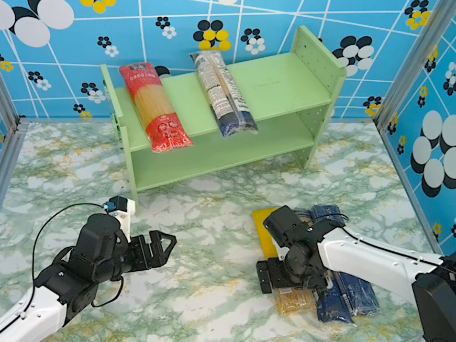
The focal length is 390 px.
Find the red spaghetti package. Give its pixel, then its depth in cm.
(167, 130), 76.8 cm
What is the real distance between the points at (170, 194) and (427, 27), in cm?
79.5
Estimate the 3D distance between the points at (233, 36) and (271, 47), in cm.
11.8
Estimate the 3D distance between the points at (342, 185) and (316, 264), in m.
0.48
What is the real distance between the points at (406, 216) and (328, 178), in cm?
21.0
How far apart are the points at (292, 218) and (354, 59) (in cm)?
59.6
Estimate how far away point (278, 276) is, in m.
0.81
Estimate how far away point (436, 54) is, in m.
1.01
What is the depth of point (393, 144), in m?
1.21
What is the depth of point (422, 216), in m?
1.06
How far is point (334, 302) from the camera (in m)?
0.82
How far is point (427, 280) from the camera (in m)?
0.46
